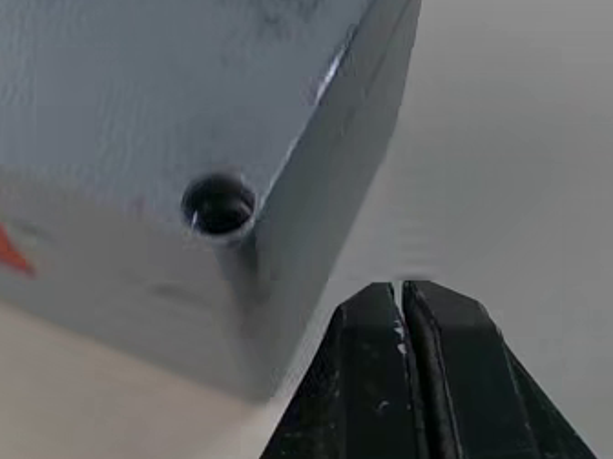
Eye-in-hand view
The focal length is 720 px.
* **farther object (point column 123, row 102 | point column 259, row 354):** Point column 259, row 354.
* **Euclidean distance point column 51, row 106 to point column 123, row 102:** 0.4 inches.
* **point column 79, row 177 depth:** 3.4 inches.
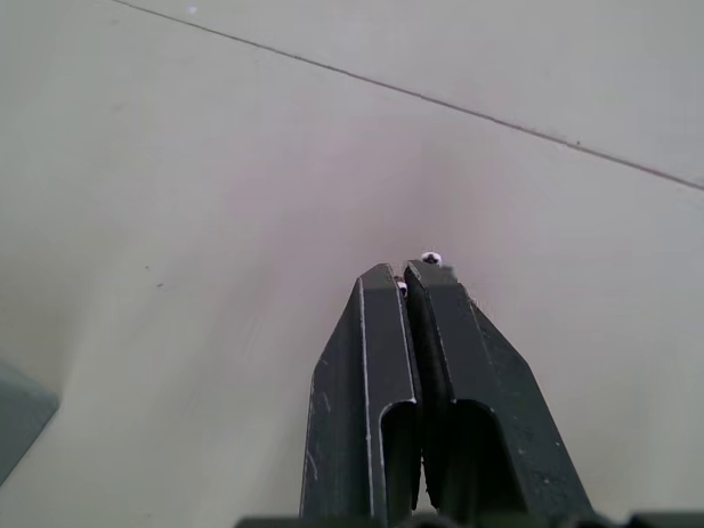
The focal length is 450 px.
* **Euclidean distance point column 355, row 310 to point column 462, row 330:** 0.7 inches.
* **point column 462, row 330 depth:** 2.7 inches.
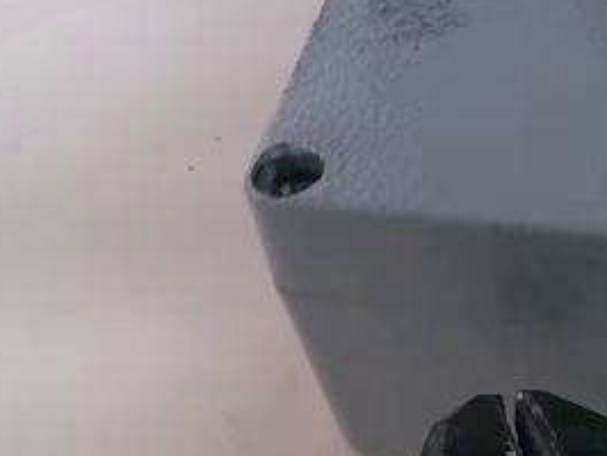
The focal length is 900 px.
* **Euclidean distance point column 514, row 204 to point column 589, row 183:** 0.3 inches.
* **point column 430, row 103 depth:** 3.8 inches.
